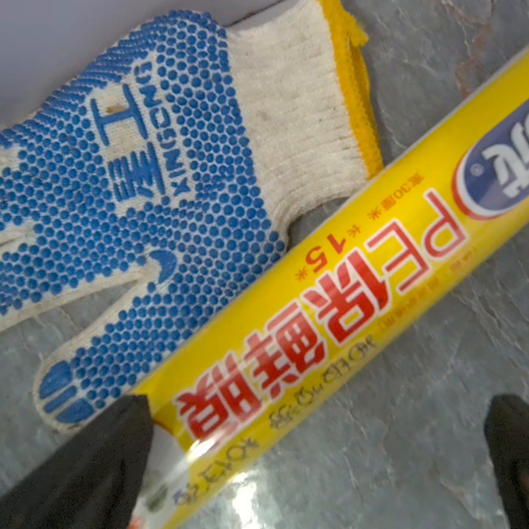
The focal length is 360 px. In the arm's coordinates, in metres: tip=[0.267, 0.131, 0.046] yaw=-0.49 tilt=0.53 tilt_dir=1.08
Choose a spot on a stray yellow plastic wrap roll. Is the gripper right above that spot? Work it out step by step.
Stray yellow plastic wrap roll: at (377, 250)
Where the gripper would land: (309, 402)
Gap right in the picture ≈ 0.020 m
Gap up in the picture ≈ 0.040 m
Picture right, in the arm's axes = (cos(yaw), sin(yaw)) = (cos(-0.49), sin(-0.49)) = (0.882, -0.471)
Picture up, in the arm's axes = (-sin(yaw), cos(yaw)) = (0.471, 0.882)
Move = gap right × picture right + gap up × picture up = 0.020 × (0.882, -0.471) + 0.040 × (0.471, 0.882) = (0.036, 0.026) m
New position = tip + move = (0.267, 0.131) + (0.036, 0.026) = (0.303, 0.157) m
Distance to move = √(0.036² + 0.026²) = 0.044 m
Lined up (within 0.02 m)? 0.044 ≥ 0.02, so no
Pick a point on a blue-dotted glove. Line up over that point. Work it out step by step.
Blue-dotted glove: at (106, 185)
Where the gripper would land: (309, 402)
Gap right in the picture ≈ -0.076 m
Gap up in the picture ≈ 0.062 m
Picture right, in the arm's axes = (cos(yaw), sin(yaw)) = (cos(-0.49), sin(-0.49)) = (0.882, -0.471)
Picture up, in the arm's axes = (-sin(yaw), cos(yaw)) = (0.471, 0.882)
Move = gap right × picture right + gap up × picture up = -0.076 × (0.882, -0.471) + 0.062 × (0.471, 0.882) = (-0.038, 0.090) m
New position = tip + move = (0.267, 0.131) + (-0.038, 0.090) = (0.229, 0.221) m
Distance to move = √((-0.038)² + 0.090²) = 0.098 m
Lined up already (within 0.02 m)? 0.098 ≥ 0.02, so no
